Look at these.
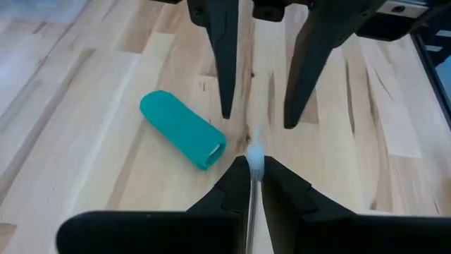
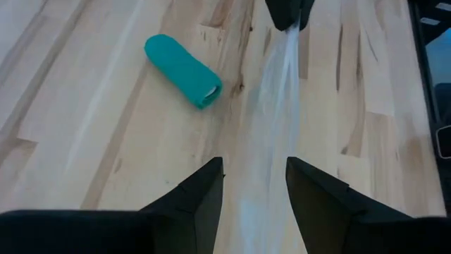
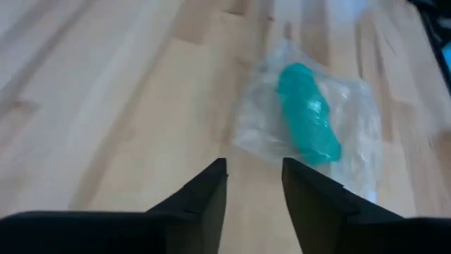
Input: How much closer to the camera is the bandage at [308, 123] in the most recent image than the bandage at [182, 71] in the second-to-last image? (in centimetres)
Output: 6.0 centimeters
